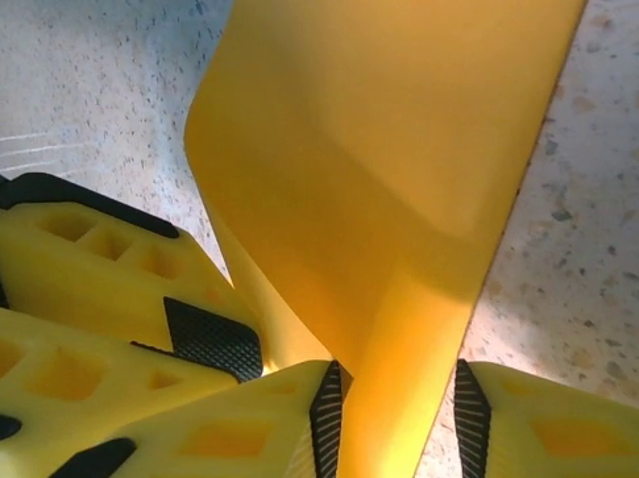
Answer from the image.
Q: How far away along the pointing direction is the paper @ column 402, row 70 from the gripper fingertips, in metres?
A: 0.037 metres or so.
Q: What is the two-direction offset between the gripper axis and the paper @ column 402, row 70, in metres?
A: Move the gripper 0.001 metres right and 0.048 metres up.
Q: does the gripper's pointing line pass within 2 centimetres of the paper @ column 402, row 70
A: Nope
